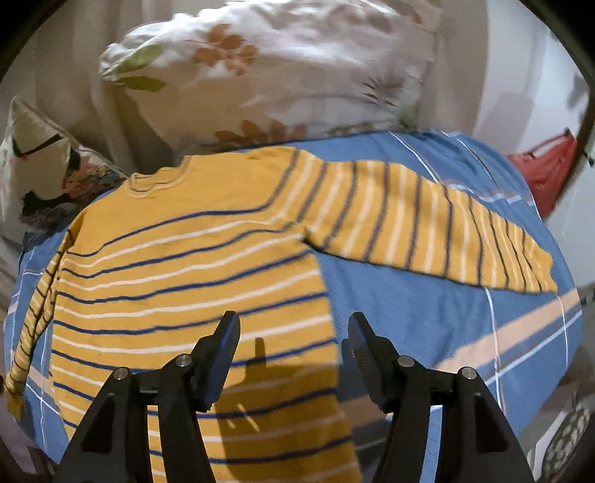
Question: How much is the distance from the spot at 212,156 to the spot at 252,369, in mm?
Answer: ~286 mm

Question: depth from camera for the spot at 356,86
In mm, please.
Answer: Around 253 mm.

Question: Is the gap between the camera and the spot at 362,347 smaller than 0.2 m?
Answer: yes

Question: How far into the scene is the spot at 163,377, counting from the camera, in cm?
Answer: About 6.2 cm.

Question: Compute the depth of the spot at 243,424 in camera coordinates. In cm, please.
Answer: 13.5 cm.

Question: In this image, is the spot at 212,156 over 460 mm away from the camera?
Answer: no

